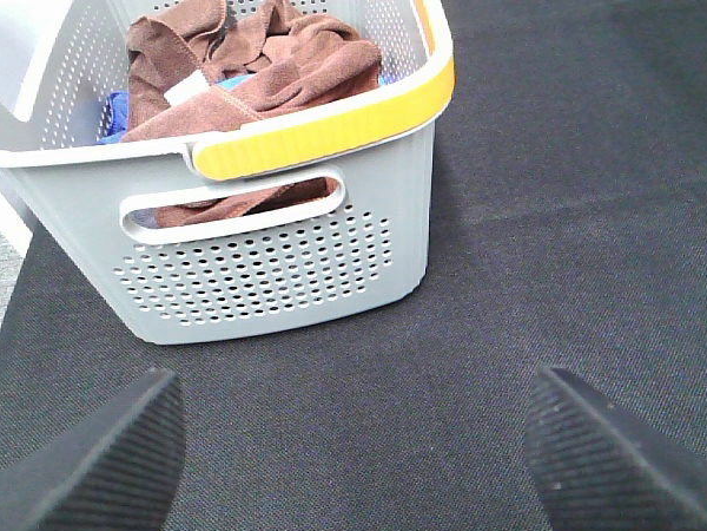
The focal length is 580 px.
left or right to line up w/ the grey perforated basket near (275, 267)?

left

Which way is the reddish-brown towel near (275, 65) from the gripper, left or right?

left

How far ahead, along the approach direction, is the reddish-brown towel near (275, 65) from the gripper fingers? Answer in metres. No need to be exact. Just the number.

0.37

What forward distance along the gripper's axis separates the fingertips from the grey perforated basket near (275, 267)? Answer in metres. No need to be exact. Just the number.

0.24

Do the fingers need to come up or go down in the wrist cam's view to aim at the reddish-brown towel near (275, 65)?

up

